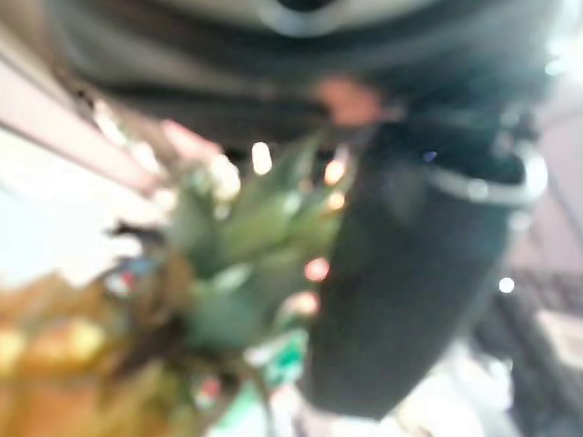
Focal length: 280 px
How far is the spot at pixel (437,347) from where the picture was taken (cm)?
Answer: ~5 centimetres
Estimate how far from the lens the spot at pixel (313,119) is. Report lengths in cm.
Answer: ~6 centimetres
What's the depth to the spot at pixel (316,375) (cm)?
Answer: ~7 centimetres
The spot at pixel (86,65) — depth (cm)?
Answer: ~5 centimetres
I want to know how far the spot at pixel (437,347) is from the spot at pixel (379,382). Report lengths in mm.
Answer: ~15 millimetres
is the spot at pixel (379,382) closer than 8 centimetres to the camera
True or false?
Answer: True
